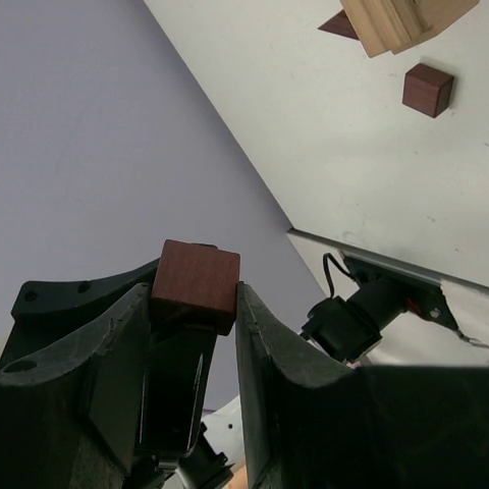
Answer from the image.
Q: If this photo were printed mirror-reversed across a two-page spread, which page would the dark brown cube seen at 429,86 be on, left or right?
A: left
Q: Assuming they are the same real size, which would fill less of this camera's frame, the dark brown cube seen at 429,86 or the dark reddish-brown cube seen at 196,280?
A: the dark brown cube
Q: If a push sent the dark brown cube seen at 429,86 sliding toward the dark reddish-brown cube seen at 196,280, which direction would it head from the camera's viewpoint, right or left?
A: left
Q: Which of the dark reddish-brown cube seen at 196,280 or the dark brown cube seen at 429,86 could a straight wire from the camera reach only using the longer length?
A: the dark brown cube
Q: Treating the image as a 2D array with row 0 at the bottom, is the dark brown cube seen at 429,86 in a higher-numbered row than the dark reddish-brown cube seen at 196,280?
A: yes
